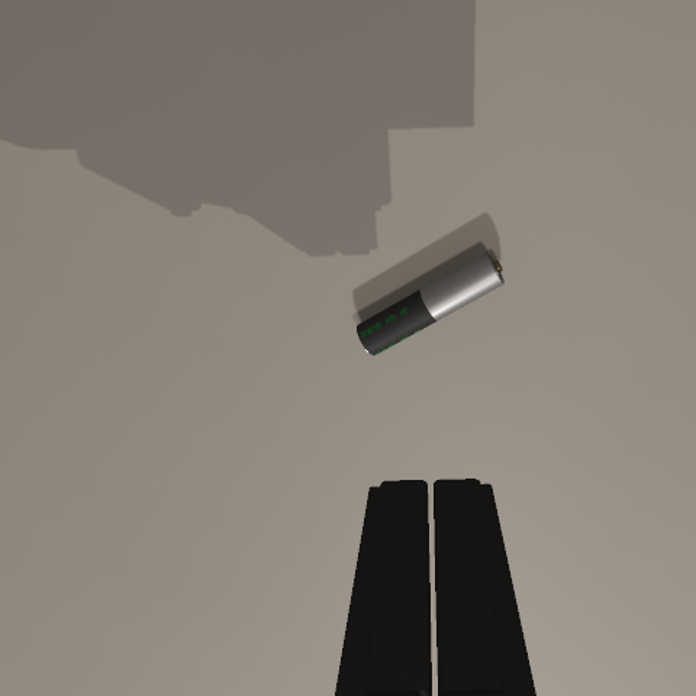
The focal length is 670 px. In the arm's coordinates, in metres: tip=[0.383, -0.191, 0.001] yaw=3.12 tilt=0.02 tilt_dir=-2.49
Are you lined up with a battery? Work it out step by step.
Battery: pixel (431, 303)
Where the gripper would land: (422, 309)
Gap right in the picture: about 0.003 m
Gap up in the picture: about 0.002 m
Picture right, in the arm's axes = (cos(yaw), sin(yaw)) = (cos(3.12), sin(3.12)) = (-1.000, 0.022)
Picture up, in the arm's axes = (-sin(yaw), cos(yaw)) = (-0.022, -1.000)
Move = gap right * picture right + gap up * picture up = 0.003 * (-1.000, 0.022) + 0.002 * (-0.022, -1.000) = (-0.003, -0.002) m
New position = tip + move = (0.383, -0.191) + (-0.003, -0.002) = (0.380, -0.193) m
Length of the move = sqrt((-0.003)^2 + (-0.002)^2) = 0.004 m
Lined up (within 0.02 m)? 0.004 < 0.02, so yes
